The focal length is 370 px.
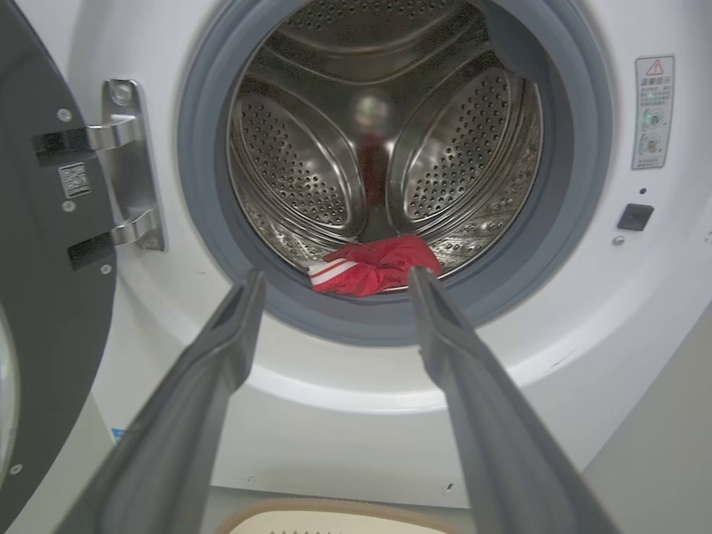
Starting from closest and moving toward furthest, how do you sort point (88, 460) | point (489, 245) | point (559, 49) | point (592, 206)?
point (559, 49), point (592, 206), point (489, 245), point (88, 460)

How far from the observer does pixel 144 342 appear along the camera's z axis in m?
0.366

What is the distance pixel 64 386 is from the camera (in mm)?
263

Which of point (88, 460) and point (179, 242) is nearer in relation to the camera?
point (179, 242)

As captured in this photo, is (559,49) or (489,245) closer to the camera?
(559,49)

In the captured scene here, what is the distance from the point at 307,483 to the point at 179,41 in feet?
1.743

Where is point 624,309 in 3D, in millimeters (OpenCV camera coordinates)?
(244, 39, 339)

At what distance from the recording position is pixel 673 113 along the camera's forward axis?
26.2 cm

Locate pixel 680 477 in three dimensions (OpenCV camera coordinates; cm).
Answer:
(56.2, 36.5, 63.2)

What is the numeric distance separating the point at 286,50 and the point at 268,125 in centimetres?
11.8

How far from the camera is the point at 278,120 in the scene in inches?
23.90

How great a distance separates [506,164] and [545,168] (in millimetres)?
351

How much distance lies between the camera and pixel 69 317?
254 mm

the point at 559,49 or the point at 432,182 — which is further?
the point at 432,182

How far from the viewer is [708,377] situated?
0.843 meters

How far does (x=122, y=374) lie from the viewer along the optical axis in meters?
0.395

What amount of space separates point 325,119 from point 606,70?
0.442m

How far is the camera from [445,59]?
579 mm

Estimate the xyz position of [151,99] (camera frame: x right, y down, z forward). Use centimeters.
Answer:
(-15.4, -12.6, 26.5)

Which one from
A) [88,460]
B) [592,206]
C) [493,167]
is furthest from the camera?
[493,167]

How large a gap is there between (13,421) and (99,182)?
0.158m

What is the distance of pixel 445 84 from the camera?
1.966 ft

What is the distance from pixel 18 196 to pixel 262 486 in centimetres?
47.7
